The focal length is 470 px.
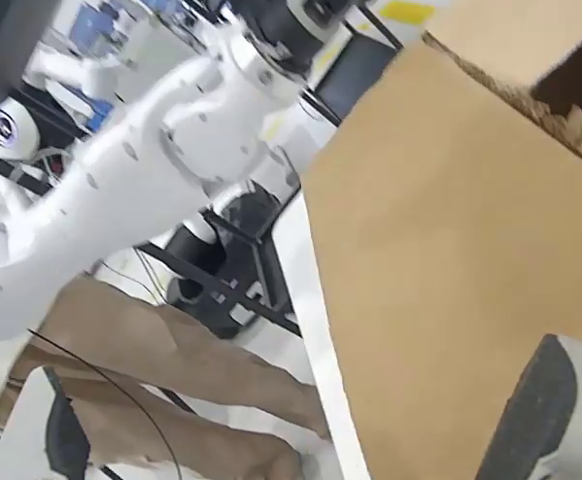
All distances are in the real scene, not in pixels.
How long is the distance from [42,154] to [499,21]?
154.6 cm

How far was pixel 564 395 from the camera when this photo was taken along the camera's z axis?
76mm

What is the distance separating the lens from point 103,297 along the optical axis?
0.85m

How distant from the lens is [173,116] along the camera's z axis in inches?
17.40

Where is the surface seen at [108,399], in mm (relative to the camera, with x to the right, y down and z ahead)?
(-362, 317, 886)

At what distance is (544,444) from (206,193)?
17.12 inches

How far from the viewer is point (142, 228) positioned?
488mm

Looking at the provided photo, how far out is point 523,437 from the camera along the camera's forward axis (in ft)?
0.26

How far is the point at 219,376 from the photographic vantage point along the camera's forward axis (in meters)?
0.98

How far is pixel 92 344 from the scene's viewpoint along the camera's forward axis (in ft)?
2.68

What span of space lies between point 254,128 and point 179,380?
0.65m

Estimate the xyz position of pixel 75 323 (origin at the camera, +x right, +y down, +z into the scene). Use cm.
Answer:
(-37.4, 14.9, 80.1)

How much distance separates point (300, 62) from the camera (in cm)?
40.4

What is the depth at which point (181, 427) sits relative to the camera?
3.235 feet

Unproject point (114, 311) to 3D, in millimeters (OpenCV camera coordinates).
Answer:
(-325, 137, 848)
